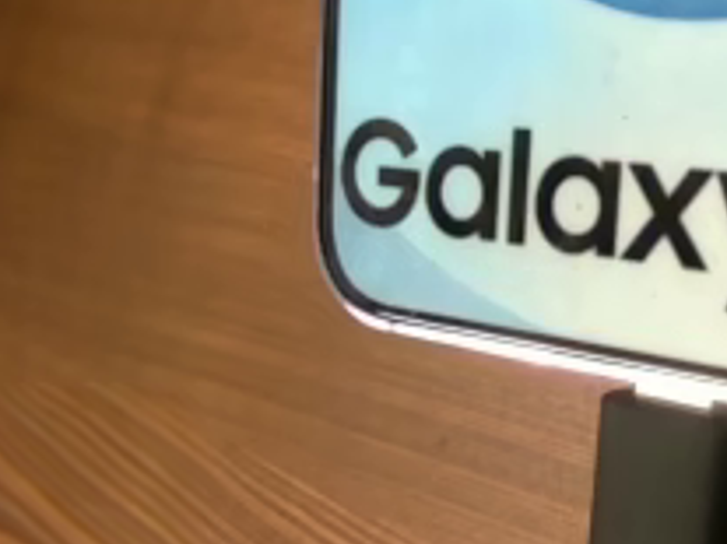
When pixel (33, 352) and pixel (388, 289) are compared by distance to the camera, the closer is pixel (388, 289).
Pixel (114, 356) lies at roughly 58.9 cm from the camera.
The depth offset of pixel (194, 145) relative to pixel (647, 496) is 50.0 cm.
The segment joining pixel (388, 289) and pixel (647, 496) has a length of 2.7 cm.
Relative to the camera, pixel (142, 117) sits at a depth of 62.5 cm.
The direct distance between pixel (93, 201) and pixel (142, 117) works out to 5.1 cm.
